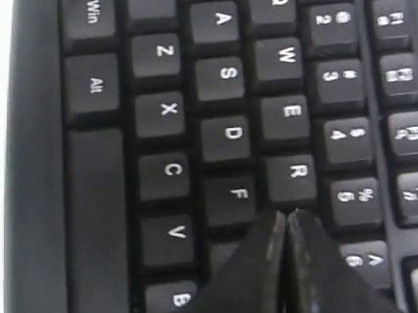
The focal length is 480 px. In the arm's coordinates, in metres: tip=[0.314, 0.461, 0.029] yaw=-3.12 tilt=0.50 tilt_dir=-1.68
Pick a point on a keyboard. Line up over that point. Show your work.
Keyboard: pixel (227, 130)
Going straight down, the gripper lands at: (278, 260)
Error right in the picture ≈ -0.016 m
Error up in the picture ≈ 0.038 m
Picture right, in the arm's axes = (cos(yaw), sin(yaw)) = (cos(-3.12), sin(-3.12)) = (-1.000, -0.022)
Picture up, in the arm's axes = (-sin(yaw), cos(yaw)) = (0.022, -1.000)
Move = error right · picture right + error up · picture up = -0.016 · (-1.000, -0.022) + 0.038 · (0.022, -1.000) = (0.017, -0.038) m
Goal = tip + move = (0.314, 0.461) + (0.017, -0.038) = (0.331, 0.423) m
Distance to move = √(0.017² + (-0.038)²) = 0.042 m
Lined up already (within 0.02 m)? 0.042 ≥ 0.02, so no
